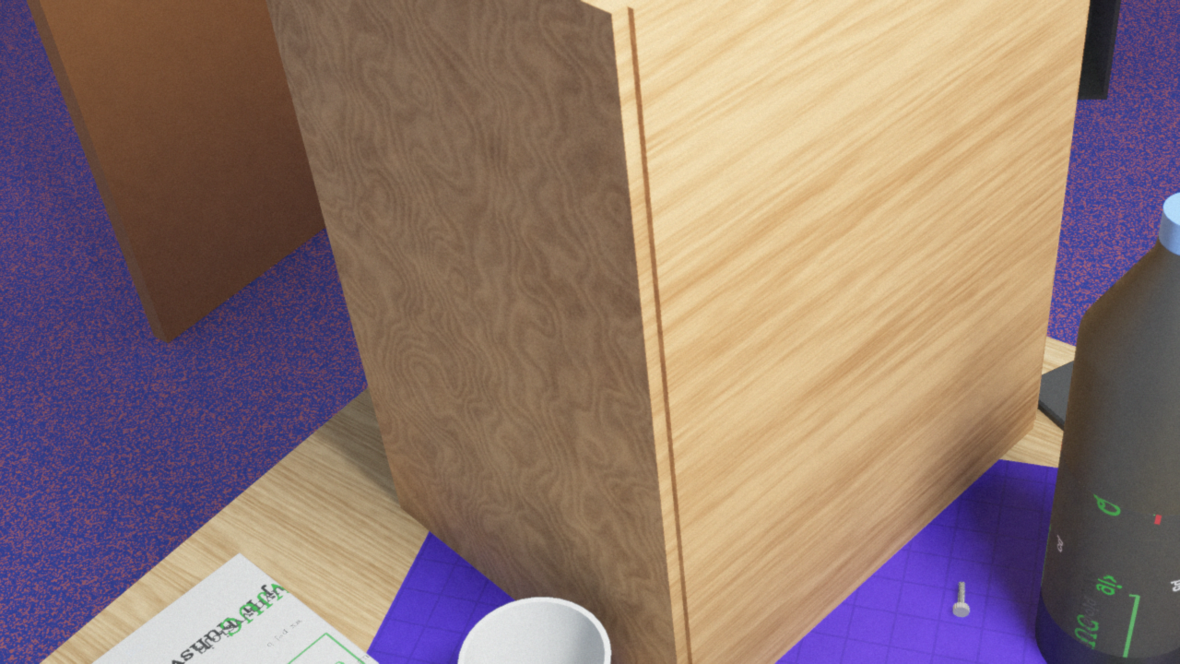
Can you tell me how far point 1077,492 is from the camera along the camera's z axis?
2.542 feet

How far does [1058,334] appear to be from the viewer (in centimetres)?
211.1

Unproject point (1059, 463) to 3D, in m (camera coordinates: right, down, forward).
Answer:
(0.250, 0.070, 0.796)

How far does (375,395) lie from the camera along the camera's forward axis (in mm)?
945

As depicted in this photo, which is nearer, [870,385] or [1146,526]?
[1146,526]

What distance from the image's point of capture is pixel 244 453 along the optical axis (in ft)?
6.86

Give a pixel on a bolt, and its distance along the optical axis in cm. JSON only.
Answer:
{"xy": [961, 605], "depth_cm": 89.8}

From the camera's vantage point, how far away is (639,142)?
60.2 cm

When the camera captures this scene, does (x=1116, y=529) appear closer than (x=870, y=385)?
Yes

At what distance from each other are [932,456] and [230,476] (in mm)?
1345

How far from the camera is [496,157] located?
0.68 m

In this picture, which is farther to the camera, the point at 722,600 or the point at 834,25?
the point at 722,600

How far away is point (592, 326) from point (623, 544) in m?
0.15

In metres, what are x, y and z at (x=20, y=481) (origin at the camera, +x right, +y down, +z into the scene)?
(-0.797, 0.210, 2.093)

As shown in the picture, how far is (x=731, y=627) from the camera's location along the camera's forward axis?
83.2cm

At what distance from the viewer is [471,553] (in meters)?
0.96

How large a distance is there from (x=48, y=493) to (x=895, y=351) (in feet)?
5.12

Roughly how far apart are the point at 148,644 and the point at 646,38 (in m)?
0.51
